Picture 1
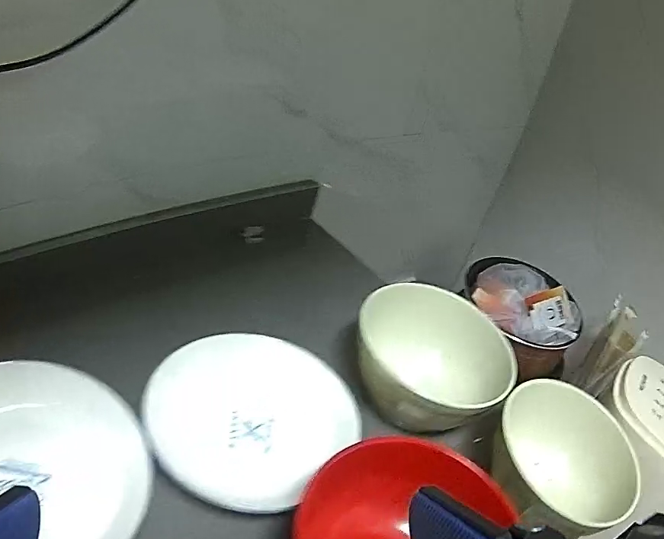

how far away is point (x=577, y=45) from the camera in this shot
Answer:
91.4 centimetres
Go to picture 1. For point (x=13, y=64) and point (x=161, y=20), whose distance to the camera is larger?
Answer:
Point (x=161, y=20)
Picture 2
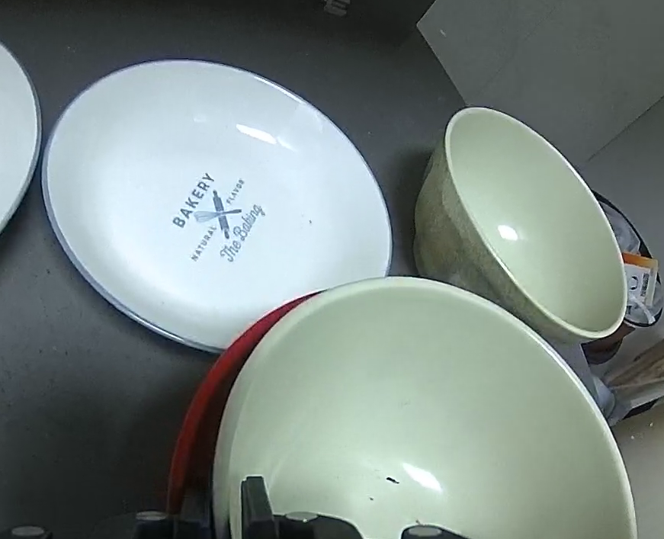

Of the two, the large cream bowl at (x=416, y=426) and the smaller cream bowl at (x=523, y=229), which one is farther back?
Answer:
The smaller cream bowl
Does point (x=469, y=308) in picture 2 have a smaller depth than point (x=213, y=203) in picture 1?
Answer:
Yes
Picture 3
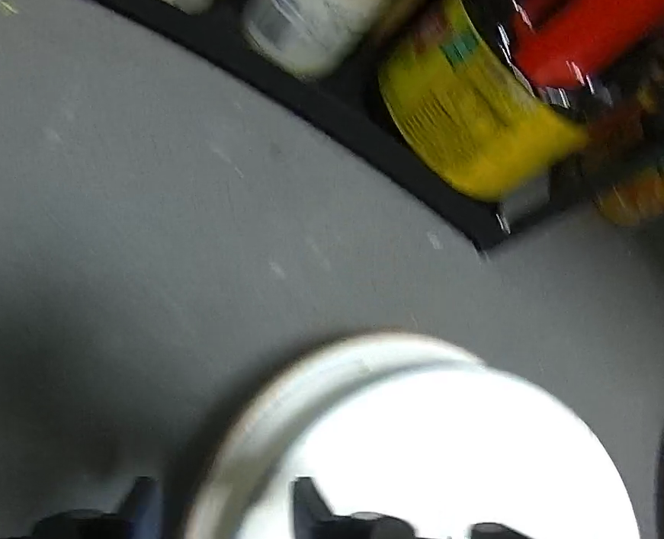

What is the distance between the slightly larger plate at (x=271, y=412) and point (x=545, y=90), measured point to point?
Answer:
18.6 centimetres
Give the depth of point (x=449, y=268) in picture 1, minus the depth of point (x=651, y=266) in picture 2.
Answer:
46.2 centimetres
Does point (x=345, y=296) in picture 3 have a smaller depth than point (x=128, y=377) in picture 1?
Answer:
Yes
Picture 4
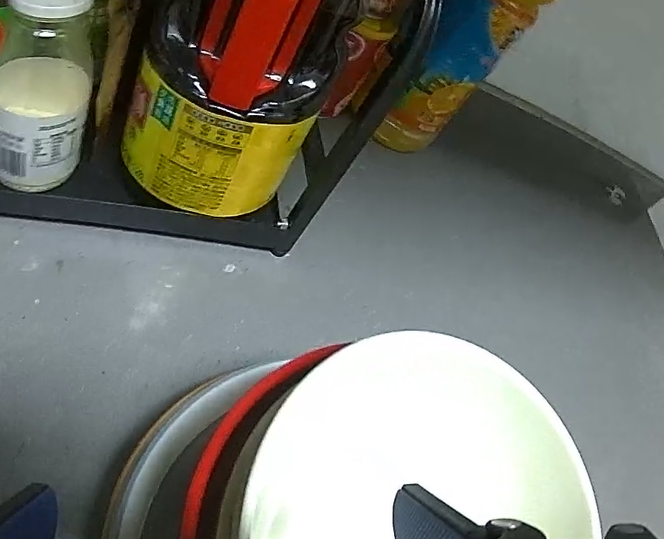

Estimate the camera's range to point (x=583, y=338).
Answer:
48.2 centimetres
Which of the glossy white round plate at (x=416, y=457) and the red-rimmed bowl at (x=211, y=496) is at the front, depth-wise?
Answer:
The red-rimmed bowl
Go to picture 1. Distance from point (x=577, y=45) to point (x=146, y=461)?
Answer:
97.0 centimetres
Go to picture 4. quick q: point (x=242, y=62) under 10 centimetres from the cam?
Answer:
No
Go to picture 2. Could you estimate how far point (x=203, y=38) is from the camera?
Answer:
36.5 centimetres
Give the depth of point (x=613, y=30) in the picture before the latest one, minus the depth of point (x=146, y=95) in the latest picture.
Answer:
-6.5 centimetres
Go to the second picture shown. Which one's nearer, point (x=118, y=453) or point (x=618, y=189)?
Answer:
Point (x=118, y=453)
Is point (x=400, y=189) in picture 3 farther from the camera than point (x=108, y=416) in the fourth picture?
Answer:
Yes
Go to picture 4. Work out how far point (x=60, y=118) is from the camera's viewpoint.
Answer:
25.5 centimetres
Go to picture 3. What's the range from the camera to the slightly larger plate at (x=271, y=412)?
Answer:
18.4 centimetres
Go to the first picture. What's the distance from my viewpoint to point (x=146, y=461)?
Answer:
36.7 centimetres
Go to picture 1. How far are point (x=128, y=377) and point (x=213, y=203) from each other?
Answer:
23.9 centimetres
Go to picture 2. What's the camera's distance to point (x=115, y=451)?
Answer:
20.8 centimetres
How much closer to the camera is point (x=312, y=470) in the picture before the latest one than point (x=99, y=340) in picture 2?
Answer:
4.9 centimetres
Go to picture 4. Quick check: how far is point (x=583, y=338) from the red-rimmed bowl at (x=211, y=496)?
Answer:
41.9 centimetres
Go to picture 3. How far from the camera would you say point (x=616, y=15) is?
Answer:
19.7 centimetres
